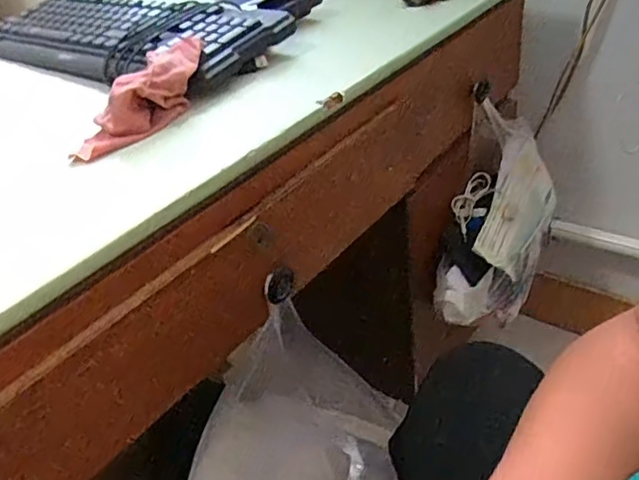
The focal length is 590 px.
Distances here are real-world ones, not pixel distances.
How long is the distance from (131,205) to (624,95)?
0.802 meters

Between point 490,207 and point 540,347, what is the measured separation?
595 millimetres

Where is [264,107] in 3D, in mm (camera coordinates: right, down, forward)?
(-88, -212, 934)

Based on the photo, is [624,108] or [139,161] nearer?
[139,161]

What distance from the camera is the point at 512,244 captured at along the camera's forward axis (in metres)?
0.804

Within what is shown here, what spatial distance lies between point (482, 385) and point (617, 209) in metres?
0.515

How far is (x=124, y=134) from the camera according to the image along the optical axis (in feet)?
1.681

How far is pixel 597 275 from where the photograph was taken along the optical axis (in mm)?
1126

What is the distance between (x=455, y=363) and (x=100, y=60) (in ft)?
1.726

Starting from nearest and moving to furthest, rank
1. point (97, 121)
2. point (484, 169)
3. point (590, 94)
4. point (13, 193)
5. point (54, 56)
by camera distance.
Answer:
point (13, 193)
point (97, 121)
point (54, 56)
point (484, 169)
point (590, 94)

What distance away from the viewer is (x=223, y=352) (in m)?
0.565

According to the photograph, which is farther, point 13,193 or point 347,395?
point 347,395

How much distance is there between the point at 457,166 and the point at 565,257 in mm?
429

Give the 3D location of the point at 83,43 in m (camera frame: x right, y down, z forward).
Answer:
(-0.267, -0.221, 0.663)

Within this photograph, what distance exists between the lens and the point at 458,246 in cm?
85.6

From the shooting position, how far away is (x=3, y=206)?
0.470 meters

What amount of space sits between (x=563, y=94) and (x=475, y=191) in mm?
248

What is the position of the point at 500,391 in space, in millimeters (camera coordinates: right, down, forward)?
(210, 175, 677)

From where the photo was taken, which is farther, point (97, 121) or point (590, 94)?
point (590, 94)

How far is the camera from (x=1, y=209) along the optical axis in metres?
0.469

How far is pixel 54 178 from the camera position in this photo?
482 millimetres

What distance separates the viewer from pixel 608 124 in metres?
0.997

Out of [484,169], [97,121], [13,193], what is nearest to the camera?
[13,193]
